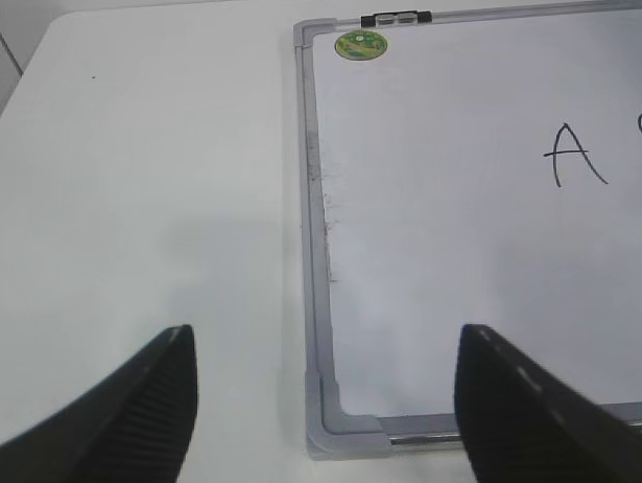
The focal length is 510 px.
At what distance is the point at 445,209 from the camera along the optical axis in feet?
1.281

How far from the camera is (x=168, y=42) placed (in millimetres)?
558

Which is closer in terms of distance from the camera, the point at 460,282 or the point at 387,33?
the point at 460,282

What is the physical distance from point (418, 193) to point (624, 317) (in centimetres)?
16.0

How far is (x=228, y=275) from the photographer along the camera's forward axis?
1.202 feet

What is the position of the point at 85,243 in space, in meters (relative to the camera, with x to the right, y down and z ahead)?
(-0.180, 0.001, 0.392)

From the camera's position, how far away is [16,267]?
1.252 feet

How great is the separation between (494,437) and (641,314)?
28.6 cm

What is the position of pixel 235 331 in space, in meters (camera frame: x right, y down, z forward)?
(-0.056, 0.059, 0.339)

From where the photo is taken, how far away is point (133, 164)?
0.443 meters

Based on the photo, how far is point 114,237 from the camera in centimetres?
39.3

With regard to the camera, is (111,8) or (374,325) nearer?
(374,325)

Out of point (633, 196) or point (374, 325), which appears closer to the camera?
point (374, 325)

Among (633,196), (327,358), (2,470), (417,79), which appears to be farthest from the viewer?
(417,79)

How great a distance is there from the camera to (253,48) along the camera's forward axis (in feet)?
1.780

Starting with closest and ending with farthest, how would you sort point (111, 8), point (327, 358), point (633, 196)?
point (327, 358)
point (633, 196)
point (111, 8)

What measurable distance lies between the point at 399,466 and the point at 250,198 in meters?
0.224

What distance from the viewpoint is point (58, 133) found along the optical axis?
0.474 meters

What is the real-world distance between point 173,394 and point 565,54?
52.1 centimetres

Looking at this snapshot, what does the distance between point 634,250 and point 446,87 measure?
0.708 ft

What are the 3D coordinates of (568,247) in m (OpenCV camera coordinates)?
(0.173, 0.004, 0.364)

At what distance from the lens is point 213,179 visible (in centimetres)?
42.6

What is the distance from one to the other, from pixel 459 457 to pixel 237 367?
0.455 feet
